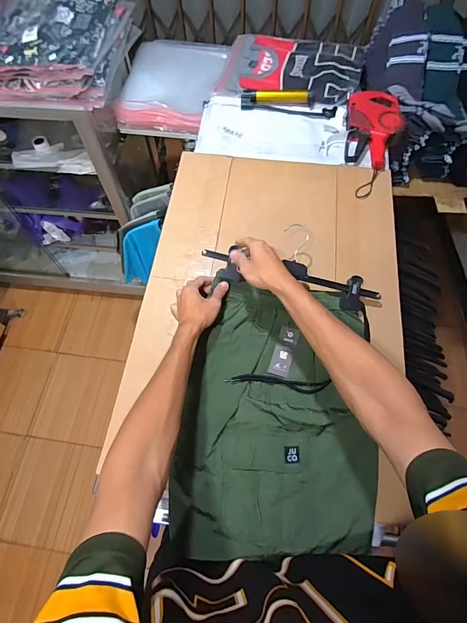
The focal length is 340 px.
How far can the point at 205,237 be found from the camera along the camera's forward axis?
2.434 feet

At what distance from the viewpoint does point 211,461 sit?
0.55 meters

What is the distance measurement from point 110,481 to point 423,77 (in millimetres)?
1220

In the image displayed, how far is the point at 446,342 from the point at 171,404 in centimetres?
167.9

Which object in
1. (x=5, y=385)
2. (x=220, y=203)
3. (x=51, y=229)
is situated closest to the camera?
(x=220, y=203)

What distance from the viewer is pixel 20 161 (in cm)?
109.8

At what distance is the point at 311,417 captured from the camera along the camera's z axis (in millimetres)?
560

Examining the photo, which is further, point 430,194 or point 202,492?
point 430,194

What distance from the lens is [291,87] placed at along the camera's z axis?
36.90 inches

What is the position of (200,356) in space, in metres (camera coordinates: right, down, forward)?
(-0.060, 0.082, 0.614)

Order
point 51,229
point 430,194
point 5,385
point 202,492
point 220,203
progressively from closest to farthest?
point 202,492 < point 220,203 < point 430,194 < point 51,229 < point 5,385

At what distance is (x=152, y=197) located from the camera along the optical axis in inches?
45.57

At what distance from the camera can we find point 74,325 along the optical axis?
5.609 ft

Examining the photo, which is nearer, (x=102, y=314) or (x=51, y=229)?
(x=51, y=229)

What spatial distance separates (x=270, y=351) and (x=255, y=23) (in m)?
1.84

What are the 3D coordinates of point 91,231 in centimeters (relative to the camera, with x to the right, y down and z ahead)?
(-59.4, -33.4, 141.6)

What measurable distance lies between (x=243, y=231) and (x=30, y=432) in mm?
1354

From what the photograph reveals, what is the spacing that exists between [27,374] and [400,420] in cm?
171.7

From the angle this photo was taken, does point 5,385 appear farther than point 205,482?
Yes

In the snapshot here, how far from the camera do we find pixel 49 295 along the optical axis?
177.8 centimetres

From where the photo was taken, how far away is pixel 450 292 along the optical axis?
1688mm

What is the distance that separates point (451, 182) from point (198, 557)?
42.64 inches

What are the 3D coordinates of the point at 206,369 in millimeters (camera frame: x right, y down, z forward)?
(-49, 104, 609)
